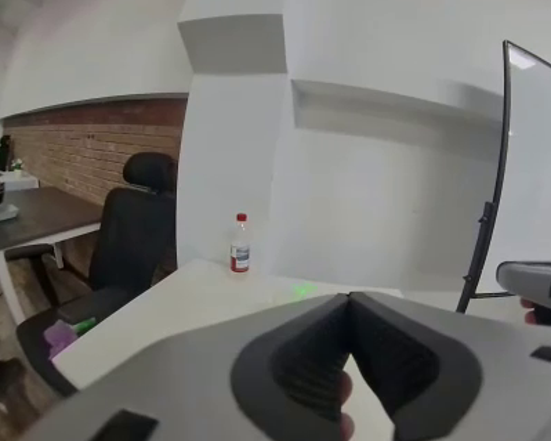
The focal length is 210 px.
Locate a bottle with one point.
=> (242, 244)
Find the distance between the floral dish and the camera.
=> I can't answer that: there isn't a floral dish in the photo.
